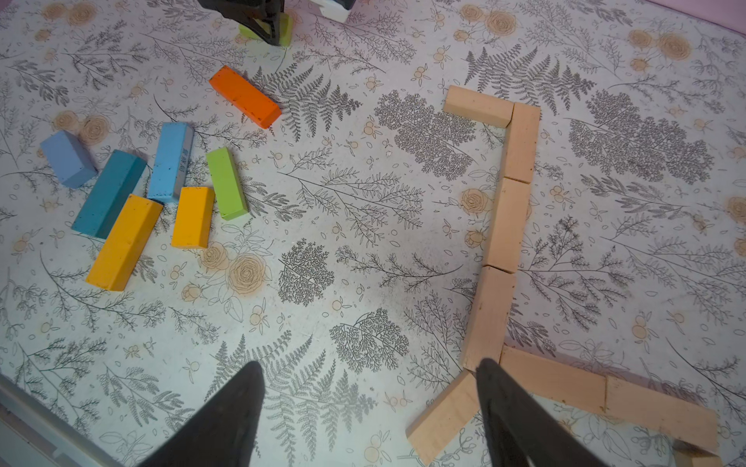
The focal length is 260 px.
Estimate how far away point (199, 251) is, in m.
0.28
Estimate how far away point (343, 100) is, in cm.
32.1
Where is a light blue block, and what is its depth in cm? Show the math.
Position in the image: (167, 161)
Opposite edges: (162, 202), (181, 122)
Span in pixels = √((181 - 162)² + (202 - 122)²) = 82 px
Actual span ≈ 9.0 cm
Depth = focal length · actual span / span in pixels = 260 · 9.0 / 82 = 28.5 cm
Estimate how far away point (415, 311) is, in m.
0.26
